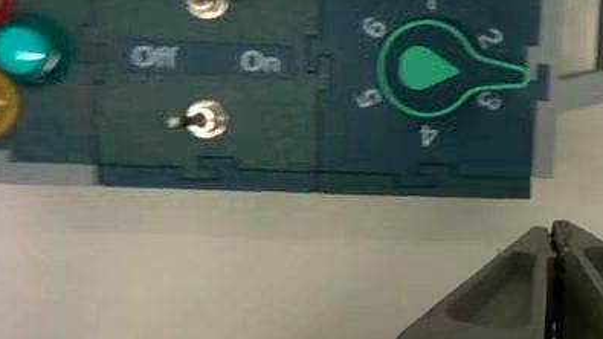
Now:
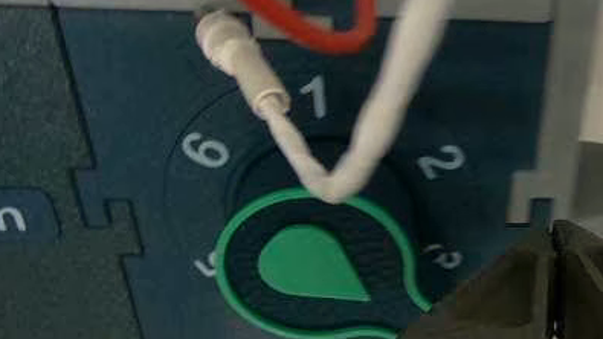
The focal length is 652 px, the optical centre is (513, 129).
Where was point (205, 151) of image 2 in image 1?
[373, 28]
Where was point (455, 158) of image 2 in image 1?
[497, 36]
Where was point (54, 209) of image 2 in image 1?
[294, 60]
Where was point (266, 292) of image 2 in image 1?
[403, 87]
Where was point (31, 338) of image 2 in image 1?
[259, 147]
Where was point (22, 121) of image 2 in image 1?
[292, 8]
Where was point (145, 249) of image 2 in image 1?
[333, 88]
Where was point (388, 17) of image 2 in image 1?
out of view
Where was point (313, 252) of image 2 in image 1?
[426, 58]
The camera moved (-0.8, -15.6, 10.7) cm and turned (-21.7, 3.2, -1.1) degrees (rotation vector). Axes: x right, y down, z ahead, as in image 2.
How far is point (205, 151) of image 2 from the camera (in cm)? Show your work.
Same point in image 1: (373, 28)
Lens distortion: small
Corrected for the turn = (373, 28) rotated by (21.7, -3.2, 1.1) degrees = (315, -263)
Parallax in y = -263 - 151 = -414 px
Pixels from centre = -263 - 129 = -392 px
Depth = (focal length · move down - pixels from centre · move ahead) / parallax = (652 · (-15.6) - (-392) · 10.7) / (-414) = (-10171.2 - (-4194.4)) / (-414) = -5976.8 / (-414) = 14.4 cm
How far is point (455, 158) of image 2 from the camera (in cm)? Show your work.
Same point in image 1: (497, 36)
Lens distortion: small
Corrected for the turn = (497, 36) rotated by (21.7, -3.2, 1.1) degrees = (460, -246)
Parallax in y = -246 - 158 = -404 px
Pixels from centre = -246 - 129 = -375 px
Depth = (focal length · move down - pixels from centre · move ahead) / parallax = (652 · (-15.6) - (-375) · 10.7) / (-404) = (-10171.2 - (-4012.5)) / (-404) = -6158.7 / (-404) = 15.2 cm
